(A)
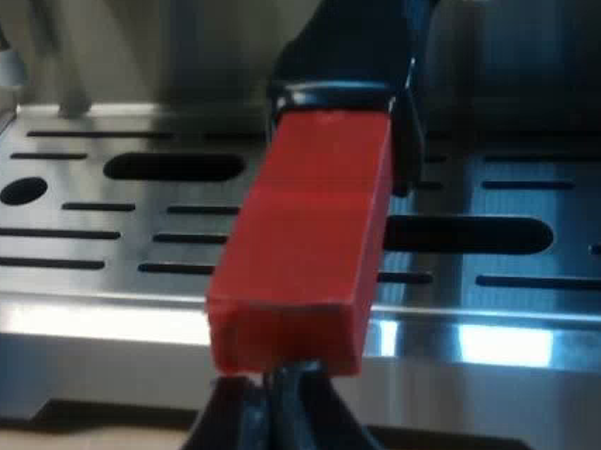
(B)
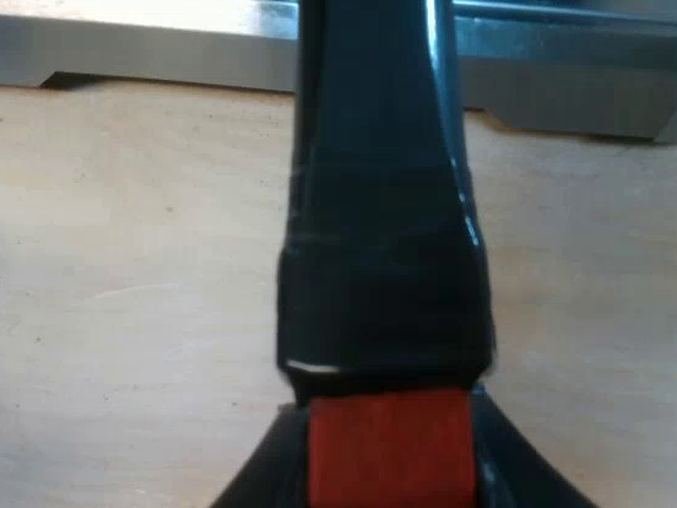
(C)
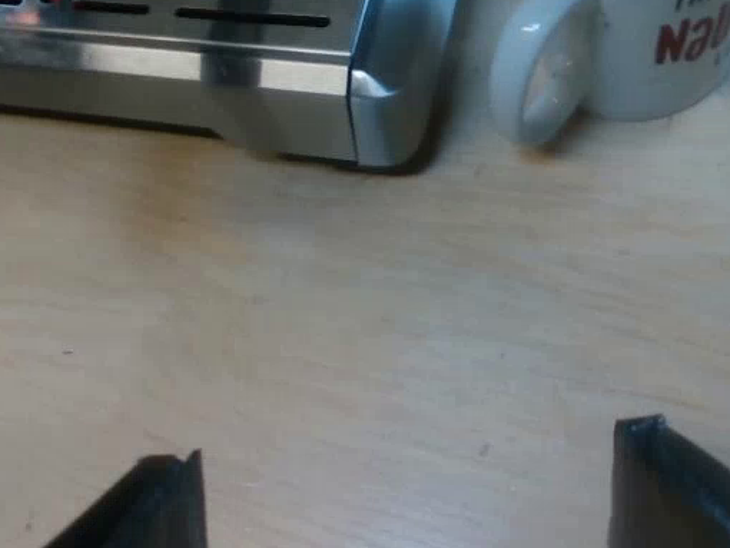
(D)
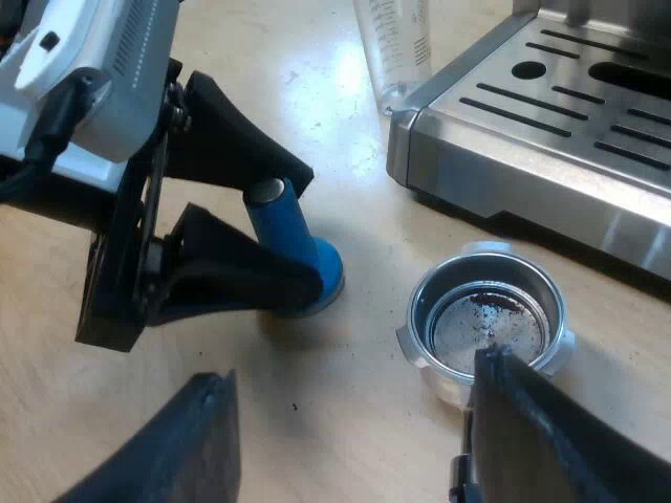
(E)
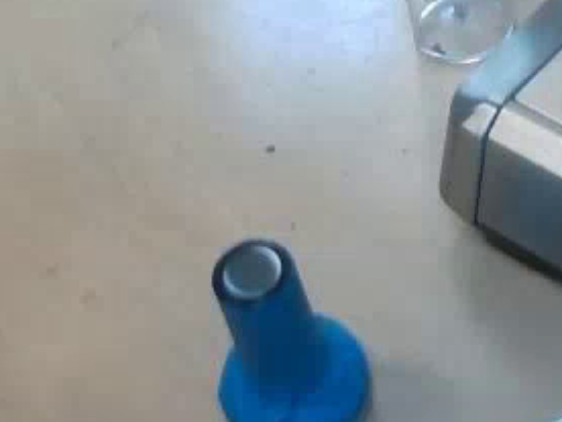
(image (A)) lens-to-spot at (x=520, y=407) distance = 25cm
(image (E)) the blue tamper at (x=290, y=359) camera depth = 37cm
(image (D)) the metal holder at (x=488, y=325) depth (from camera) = 26cm
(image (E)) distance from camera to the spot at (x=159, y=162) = 50cm
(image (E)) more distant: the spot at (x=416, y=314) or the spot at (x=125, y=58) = the spot at (x=125, y=58)
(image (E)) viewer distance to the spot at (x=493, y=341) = 41cm
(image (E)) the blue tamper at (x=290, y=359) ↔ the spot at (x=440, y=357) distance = 6cm
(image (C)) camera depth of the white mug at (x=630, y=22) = 31cm
